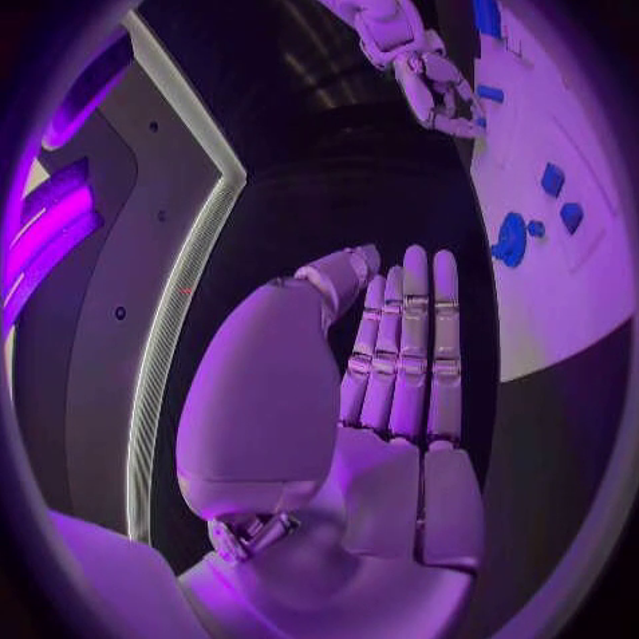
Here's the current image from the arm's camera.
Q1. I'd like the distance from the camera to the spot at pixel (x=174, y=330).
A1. I'd say 110.6 cm.

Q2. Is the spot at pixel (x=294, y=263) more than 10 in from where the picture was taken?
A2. Yes.

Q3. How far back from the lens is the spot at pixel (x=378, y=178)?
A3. Roughly 80.1 cm from the viewpoint.

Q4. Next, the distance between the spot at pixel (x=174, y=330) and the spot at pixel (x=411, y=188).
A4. Close to 167.2 cm.

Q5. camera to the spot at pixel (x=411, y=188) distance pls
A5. Roughly 69.5 cm.

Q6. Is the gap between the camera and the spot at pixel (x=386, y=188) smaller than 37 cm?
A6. No.

